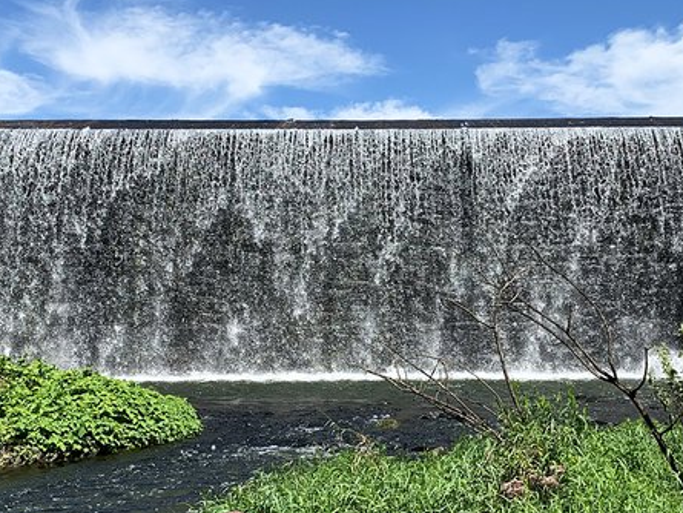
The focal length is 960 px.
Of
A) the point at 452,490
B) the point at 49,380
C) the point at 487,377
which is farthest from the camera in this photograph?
the point at 487,377

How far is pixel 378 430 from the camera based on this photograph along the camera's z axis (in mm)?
11039

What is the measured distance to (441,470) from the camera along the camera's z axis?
651cm

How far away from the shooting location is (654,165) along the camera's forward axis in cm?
1846

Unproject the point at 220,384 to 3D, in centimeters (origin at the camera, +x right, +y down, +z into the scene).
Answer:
(-208, 220, 1653)

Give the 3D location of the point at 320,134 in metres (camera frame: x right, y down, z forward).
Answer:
(-0.43, -2.44, 19.40)

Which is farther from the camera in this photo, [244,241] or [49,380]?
[244,241]

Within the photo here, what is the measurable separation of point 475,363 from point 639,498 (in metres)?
12.3

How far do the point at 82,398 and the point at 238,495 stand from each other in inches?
166

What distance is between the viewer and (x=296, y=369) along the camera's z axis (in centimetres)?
1792

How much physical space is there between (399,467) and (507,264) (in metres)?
11.6

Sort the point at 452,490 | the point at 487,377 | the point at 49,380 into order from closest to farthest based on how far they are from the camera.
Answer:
the point at 452,490
the point at 49,380
the point at 487,377

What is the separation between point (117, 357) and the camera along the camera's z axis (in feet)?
59.1

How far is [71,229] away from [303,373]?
531cm

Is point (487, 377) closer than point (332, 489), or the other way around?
point (332, 489)

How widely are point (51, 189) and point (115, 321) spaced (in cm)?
303

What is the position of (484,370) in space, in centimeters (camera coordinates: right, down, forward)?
(260, 209, 1740)

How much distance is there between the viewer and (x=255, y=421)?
476 inches

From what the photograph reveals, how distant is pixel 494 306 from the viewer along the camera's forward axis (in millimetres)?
6206

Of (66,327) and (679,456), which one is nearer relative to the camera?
(679,456)

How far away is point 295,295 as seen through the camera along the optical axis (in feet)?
60.4

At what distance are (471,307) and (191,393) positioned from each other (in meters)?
5.98

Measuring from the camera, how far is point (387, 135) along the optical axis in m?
19.3
